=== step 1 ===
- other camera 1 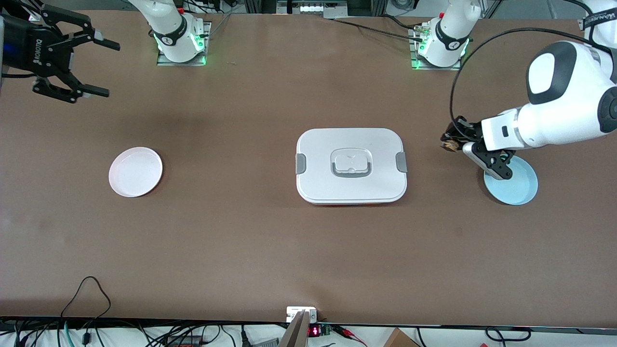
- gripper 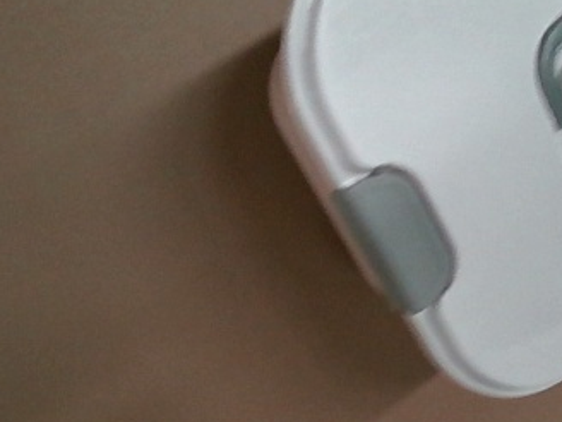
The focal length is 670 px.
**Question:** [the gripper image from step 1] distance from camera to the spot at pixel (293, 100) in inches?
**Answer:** Seen from the camera, the spot at pixel (293, 100) lies at a depth of 10.9 in.

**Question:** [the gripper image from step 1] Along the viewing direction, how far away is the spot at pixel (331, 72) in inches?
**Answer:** The spot at pixel (331, 72) is at a depth of 10.7 in.

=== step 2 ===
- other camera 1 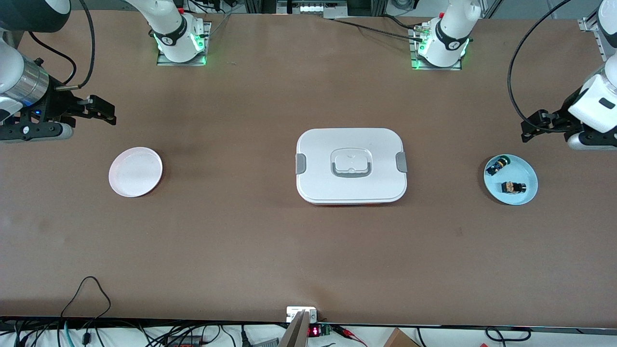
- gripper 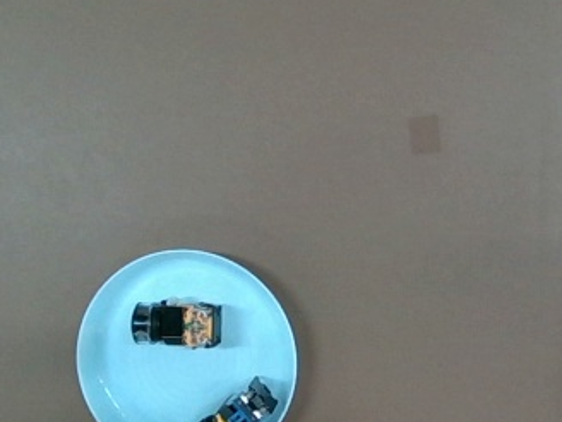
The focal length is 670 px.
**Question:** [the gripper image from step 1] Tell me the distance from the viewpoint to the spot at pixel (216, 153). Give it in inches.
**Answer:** The camera depth at the spot at pixel (216, 153) is 16.3 in.

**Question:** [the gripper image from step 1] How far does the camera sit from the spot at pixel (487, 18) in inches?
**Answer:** The spot at pixel (487, 18) appears at a camera distance of 11.4 in.

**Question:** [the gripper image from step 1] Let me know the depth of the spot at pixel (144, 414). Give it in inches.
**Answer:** The image puts the spot at pixel (144, 414) at a depth of 16.2 in.

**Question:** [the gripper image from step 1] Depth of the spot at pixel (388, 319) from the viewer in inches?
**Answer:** The camera sees the spot at pixel (388, 319) at a depth of 17.8 in.

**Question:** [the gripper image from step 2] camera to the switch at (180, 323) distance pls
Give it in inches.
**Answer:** The distance from the camera to the switch at (180, 323) is 21.3 in.

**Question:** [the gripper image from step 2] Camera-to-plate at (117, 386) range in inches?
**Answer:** The plate at (117, 386) has a depth from the camera of 22.6 in.

